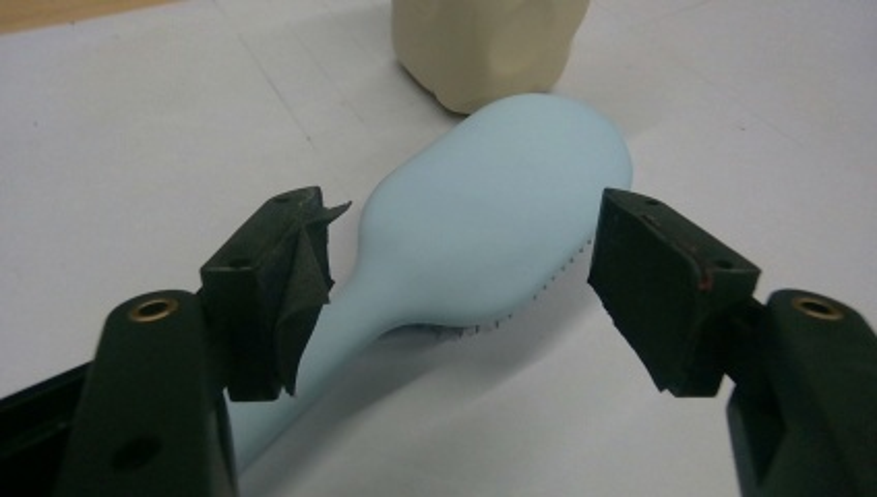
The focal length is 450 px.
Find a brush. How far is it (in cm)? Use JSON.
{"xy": [487, 222], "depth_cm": 15.6}
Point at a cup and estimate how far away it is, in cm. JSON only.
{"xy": [487, 48], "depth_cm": 20.2}
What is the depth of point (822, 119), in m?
0.274
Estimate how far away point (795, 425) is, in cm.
5.8
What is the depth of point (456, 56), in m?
0.211
